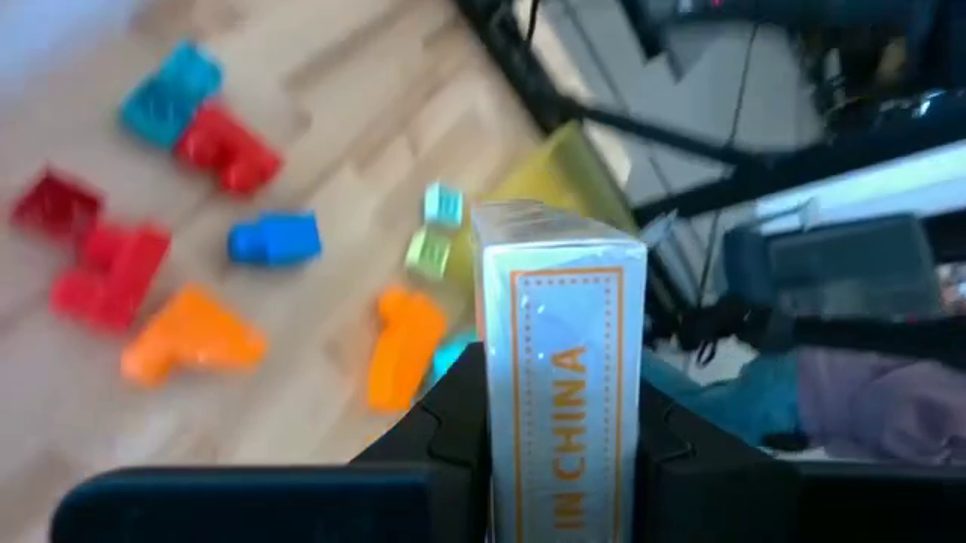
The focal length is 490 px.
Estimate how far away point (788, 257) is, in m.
2.512
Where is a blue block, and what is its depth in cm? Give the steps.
Pixel: (273, 242)
Opposite edges: (274, 213), (274, 266)
Size in the image = 266 - 213 = 53 px
Actual size: about 3.7 cm
Distance = focal length * actual size / size in the image = 490 * 3.7 / 53 = 34.2 cm
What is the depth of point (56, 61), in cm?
29.9
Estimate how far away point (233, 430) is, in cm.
32.6
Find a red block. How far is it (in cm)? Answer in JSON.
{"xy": [219, 148], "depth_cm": 33.4}
